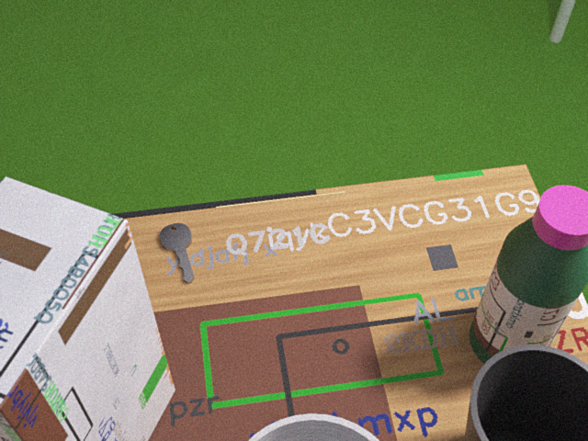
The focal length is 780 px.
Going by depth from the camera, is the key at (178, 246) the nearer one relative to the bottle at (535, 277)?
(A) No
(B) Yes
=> A
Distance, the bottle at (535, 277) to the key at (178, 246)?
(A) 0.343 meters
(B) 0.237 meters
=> B
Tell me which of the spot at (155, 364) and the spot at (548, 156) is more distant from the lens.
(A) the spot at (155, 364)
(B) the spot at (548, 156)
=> B
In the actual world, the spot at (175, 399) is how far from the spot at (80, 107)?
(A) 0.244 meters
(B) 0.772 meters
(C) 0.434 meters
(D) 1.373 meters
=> D
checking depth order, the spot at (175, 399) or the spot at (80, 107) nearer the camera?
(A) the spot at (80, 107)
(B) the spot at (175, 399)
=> B
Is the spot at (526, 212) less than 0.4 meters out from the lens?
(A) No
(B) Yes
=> A
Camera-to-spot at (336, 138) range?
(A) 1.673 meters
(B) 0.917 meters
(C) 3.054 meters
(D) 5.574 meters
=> A
